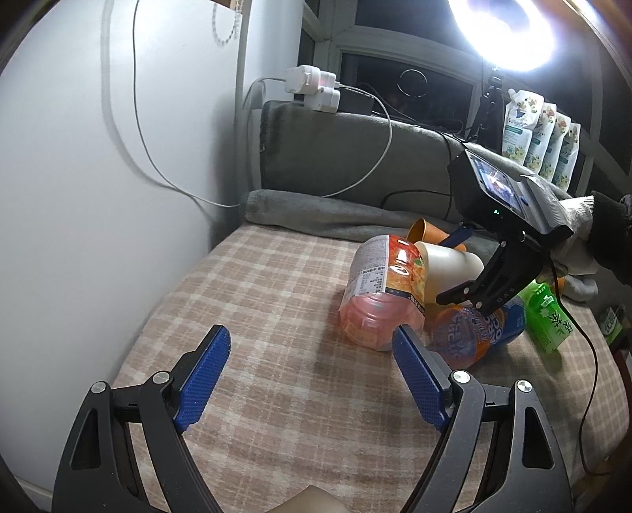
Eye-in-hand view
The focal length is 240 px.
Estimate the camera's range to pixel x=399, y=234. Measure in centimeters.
36.1 centimeters

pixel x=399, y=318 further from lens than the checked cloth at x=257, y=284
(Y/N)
N

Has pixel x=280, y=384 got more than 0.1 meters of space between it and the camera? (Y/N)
Y

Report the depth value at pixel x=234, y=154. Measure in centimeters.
39.5 centimeters

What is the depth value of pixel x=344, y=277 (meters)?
0.303 meters

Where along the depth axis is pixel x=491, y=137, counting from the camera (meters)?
0.331 meters

